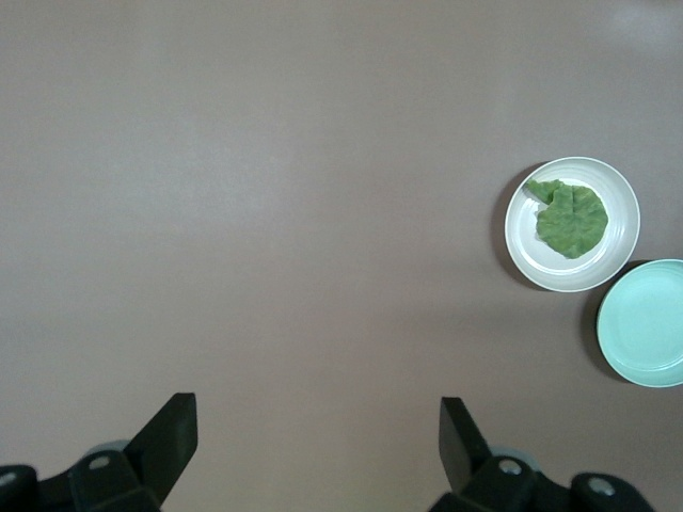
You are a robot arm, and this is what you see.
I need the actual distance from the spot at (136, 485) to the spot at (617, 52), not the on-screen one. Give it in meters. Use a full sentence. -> A string stretched from the spot at (136, 485) to the spot at (617, 52) would measure 0.757 m.
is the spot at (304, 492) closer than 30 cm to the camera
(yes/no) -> no
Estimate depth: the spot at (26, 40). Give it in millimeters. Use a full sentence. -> The spot at (26, 40) appears at a camera distance of 593 mm.
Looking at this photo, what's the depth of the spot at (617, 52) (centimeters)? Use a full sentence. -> Looking through the camera, the spot at (617, 52) is about 59.6 cm away.
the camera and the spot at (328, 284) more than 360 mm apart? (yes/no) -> yes
